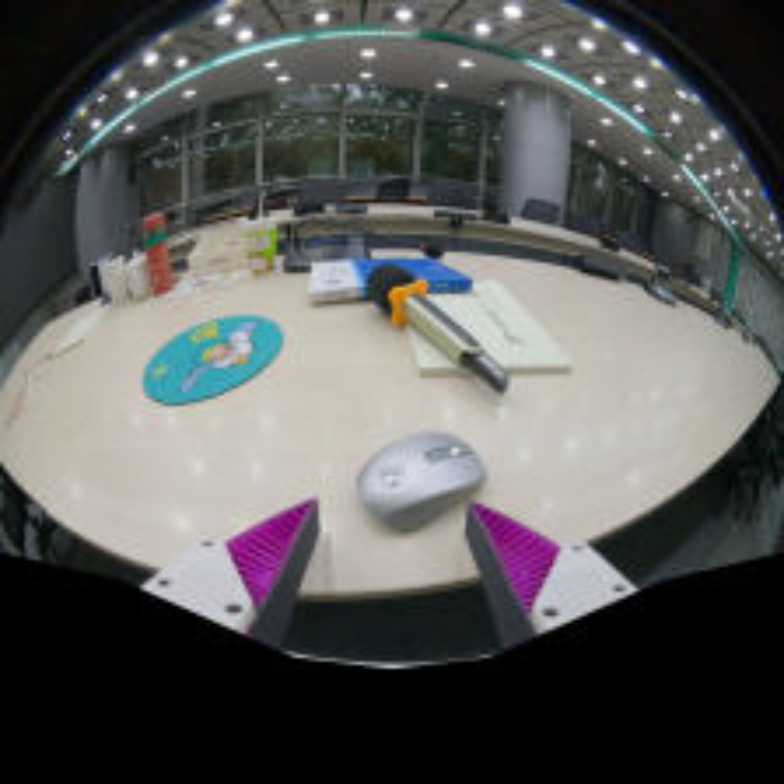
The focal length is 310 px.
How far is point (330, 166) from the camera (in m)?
3.97
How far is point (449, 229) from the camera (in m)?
1.65
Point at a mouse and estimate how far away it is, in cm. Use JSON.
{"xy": [418, 477], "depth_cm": 20.0}
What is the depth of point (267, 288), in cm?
56.4
